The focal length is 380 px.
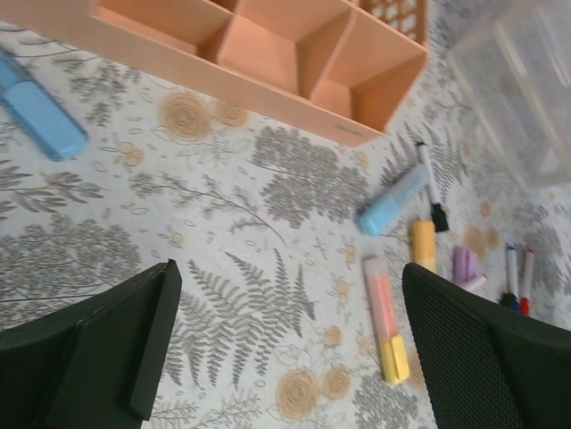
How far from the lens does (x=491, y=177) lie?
50.4 centimetres

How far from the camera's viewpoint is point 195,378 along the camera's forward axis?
27.2cm

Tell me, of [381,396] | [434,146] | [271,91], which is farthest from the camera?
[434,146]

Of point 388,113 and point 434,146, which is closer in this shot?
point 388,113

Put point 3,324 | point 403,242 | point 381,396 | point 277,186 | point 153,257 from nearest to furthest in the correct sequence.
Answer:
1. point 3,324
2. point 153,257
3. point 277,186
4. point 381,396
5. point 403,242

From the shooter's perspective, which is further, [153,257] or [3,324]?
[153,257]

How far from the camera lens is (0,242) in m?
0.227

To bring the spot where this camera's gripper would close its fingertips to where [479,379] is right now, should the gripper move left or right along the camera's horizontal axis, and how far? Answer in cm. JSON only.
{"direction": "right", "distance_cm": 4.3}

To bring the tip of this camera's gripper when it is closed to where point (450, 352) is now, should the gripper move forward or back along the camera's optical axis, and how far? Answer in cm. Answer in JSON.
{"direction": "back", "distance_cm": 4.8}

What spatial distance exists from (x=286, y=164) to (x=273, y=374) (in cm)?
17.4

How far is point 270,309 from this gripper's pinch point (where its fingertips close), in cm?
17.1

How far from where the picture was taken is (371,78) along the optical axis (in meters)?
0.365

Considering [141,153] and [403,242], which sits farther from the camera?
[403,242]

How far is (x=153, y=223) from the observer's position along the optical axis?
0.895 ft

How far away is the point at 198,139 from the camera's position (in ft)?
0.983

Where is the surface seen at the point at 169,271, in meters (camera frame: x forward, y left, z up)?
(0.136, 0.041, -0.020)

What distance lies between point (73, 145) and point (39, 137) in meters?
0.019

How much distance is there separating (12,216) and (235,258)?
146mm

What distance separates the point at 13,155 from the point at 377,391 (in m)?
0.343

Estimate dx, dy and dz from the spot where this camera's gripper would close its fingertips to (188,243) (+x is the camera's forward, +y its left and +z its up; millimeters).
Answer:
(135, 72, -1)

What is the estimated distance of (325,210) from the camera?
1.158 ft

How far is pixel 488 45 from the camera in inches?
17.56

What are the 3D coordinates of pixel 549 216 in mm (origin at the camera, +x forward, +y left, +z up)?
(571, -403, -3)

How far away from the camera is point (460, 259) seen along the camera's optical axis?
0.430m

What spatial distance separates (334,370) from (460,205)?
0.259 metres

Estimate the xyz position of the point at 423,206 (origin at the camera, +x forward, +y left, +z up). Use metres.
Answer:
(0.425, -0.154, 0.008)

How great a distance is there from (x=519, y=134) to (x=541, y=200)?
0.136 m
